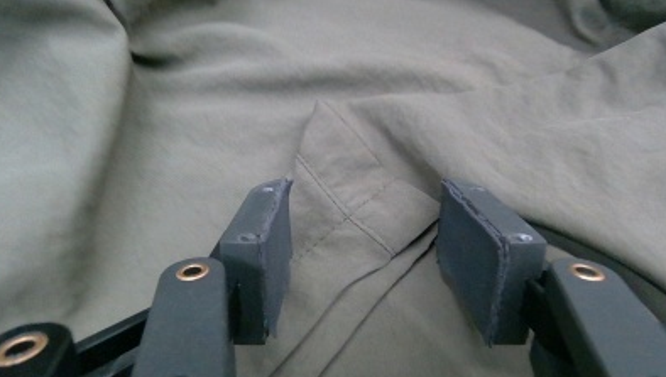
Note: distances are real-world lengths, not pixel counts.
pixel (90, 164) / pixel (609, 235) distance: 152 mm
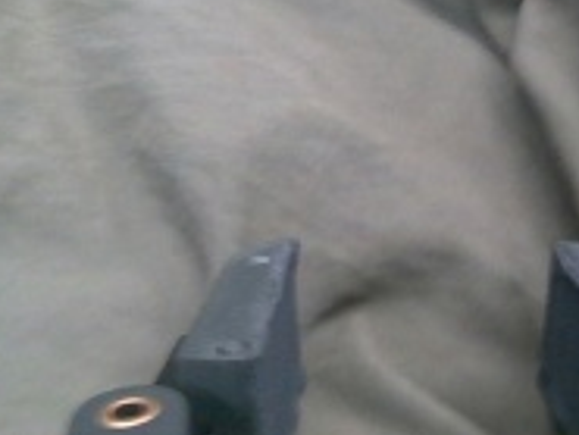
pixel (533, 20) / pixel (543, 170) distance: 40 mm
